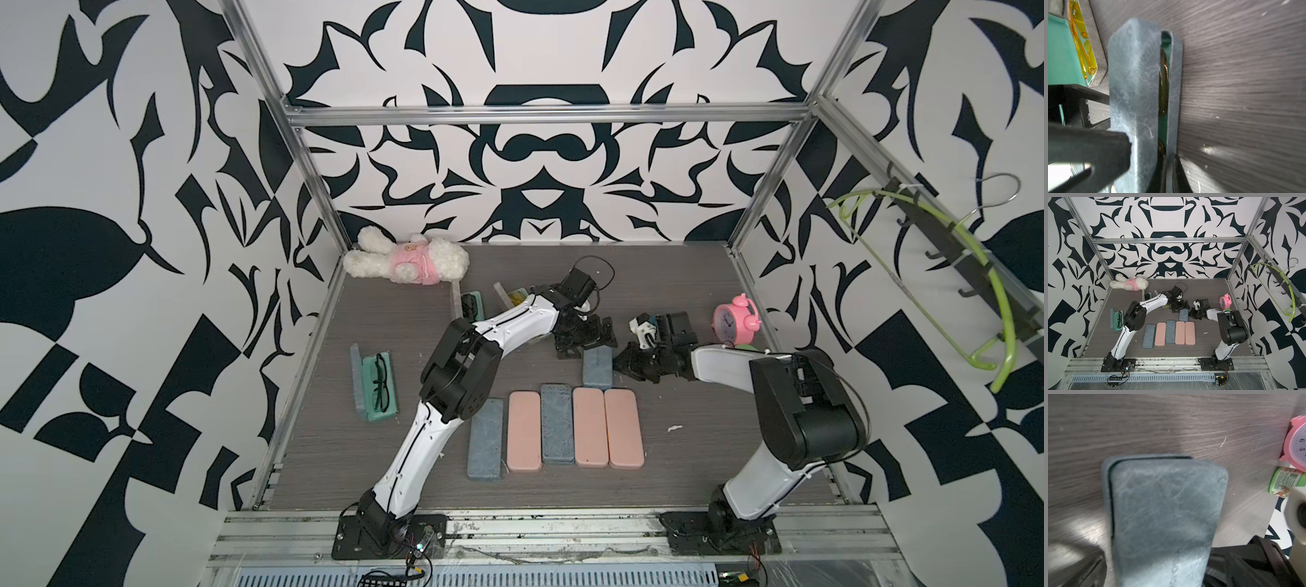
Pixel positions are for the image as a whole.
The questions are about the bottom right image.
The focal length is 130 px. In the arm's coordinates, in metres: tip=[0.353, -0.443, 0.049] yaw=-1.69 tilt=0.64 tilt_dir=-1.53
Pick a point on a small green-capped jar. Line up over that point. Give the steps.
Small green-capped jar: pixel (1290, 481)
Spot straight below the gripper: (1145, 542)
Offset right in the picture ≈ 0.317 m
Offset up in the picture ≈ 0.004 m
Picture right, in the arm's axes = (cos(yaw), sin(yaw)) = (cos(-1.69), sin(-1.69)) = (-0.119, -0.993)
Picture up, in the arm's axes = (-sin(yaw), cos(yaw)) = (0.993, -0.119)
Move = offset right * picture right + offset up * picture up = 0.317 * (-0.119, -0.993) + 0.004 * (0.993, -0.119) = (-0.034, -0.315) m
Target = tip + move = (0.353, -0.443) + (-0.034, -0.315) = (0.319, -0.758) m
Length of the move = sqrt((-0.034)^2 + (-0.315)^2) = 0.317 m
Already lined up (within 0.02 m)? 0.317 >= 0.02, so no
